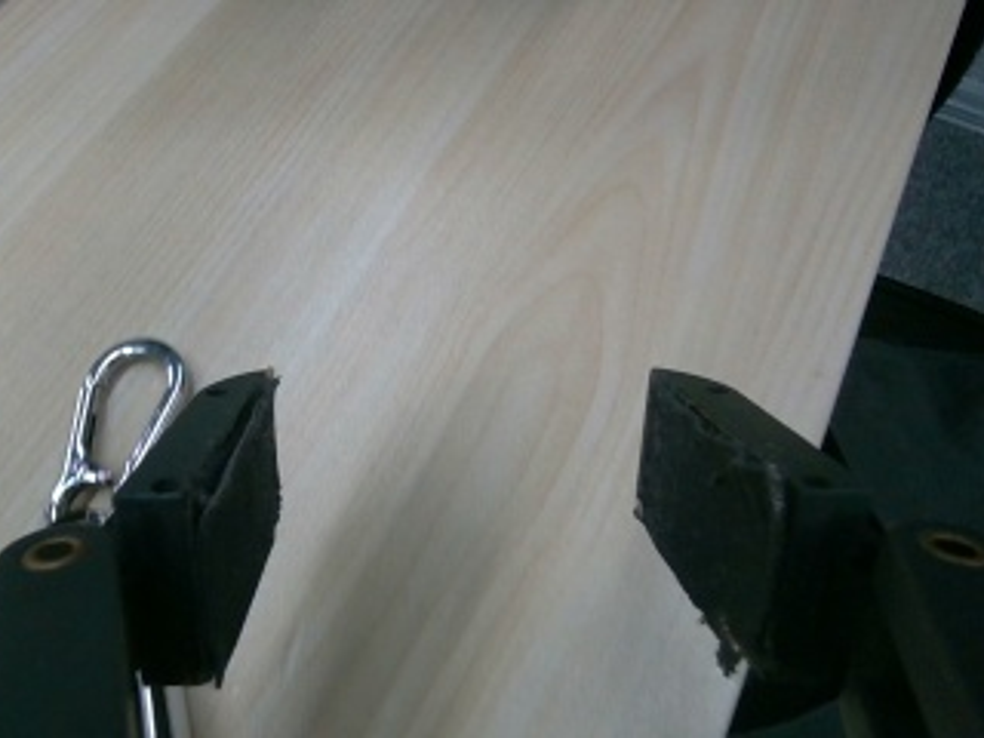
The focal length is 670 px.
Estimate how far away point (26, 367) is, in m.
0.149
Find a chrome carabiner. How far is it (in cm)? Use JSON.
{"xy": [84, 478], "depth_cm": 13.7}
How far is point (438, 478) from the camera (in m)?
0.143
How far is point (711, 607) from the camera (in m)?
0.082
